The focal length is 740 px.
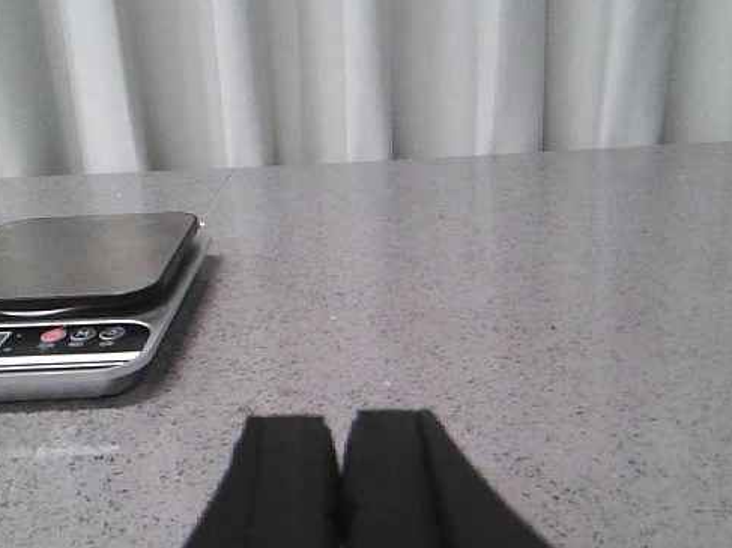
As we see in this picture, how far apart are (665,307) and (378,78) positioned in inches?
17.15

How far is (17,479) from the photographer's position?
0.289 metres

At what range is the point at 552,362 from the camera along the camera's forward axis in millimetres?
364

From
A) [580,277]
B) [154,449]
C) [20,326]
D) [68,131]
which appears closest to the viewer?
[154,449]

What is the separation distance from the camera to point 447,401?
335 millimetres

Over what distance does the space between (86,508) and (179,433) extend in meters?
0.053

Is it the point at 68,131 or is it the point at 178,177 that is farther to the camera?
the point at 68,131

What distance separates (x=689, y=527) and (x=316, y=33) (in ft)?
2.047

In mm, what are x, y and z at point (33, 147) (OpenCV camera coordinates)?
(-365, -139, 798)

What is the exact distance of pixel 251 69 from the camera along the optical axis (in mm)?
760

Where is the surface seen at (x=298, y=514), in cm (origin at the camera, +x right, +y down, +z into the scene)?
(-0.8, 2.7, 8.4)

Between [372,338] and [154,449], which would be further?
[372,338]

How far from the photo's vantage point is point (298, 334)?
1.320ft

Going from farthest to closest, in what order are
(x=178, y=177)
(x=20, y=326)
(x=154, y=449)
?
(x=178, y=177) > (x=20, y=326) > (x=154, y=449)

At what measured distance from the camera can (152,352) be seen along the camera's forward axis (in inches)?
13.55

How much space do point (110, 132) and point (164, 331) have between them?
48.0cm

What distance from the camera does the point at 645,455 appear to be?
294 millimetres

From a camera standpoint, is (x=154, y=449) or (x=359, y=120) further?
(x=359, y=120)

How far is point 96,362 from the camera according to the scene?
333 millimetres

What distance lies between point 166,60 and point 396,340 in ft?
1.690

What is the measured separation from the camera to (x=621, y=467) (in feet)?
0.944

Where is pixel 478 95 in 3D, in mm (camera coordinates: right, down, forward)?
(117, -187, 782)
